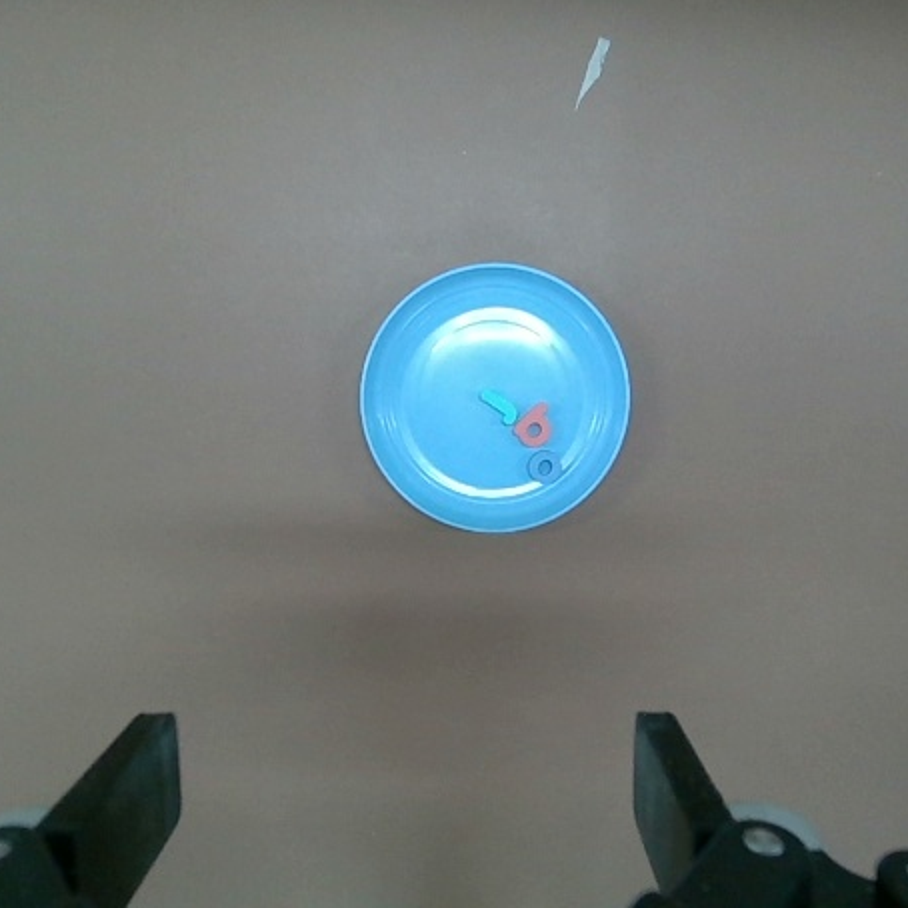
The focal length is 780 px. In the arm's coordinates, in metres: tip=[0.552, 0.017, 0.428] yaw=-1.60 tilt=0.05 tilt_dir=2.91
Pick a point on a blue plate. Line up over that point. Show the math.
Blue plate: at (433, 379)
Where the gripper would land: (450, 441)
Offset right in the image ~ -0.012 m
Offset up in the image ~ 0.048 m
Image right, in the arm's axes = (cos(yaw), sin(yaw)) = (cos(-1.60), sin(-1.60)) = (-0.029, -1.000)
Image up, in the arm's axes = (-sin(yaw), cos(yaw)) = (1.000, -0.029)
Move = offset right * image right + offset up * image up = -0.012 * (-0.029, -1.000) + 0.048 * (1.000, -0.029) = (0.048, 0.011) m
New position = tip + move = (0.552, 0.017) + (0.048, 0.011) = (0.600, 0.028) m
Length of the move = sqrt(0.048**2 + 0.011**2) = 0.049 m
Lined up to begin with (within 0.02 m)? 0.049 >= 0.02, so no
